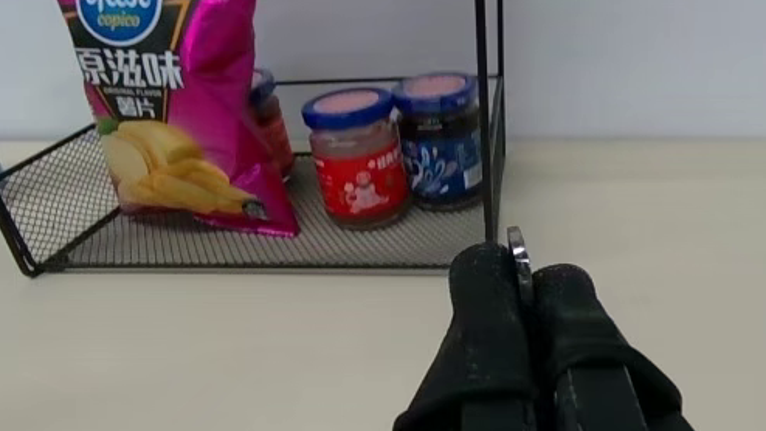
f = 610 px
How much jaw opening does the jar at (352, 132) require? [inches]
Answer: Approximately 2.2 in
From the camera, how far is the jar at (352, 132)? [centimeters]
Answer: Approximately 38.2 cm
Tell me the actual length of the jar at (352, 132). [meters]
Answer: Approximately 0.092 m
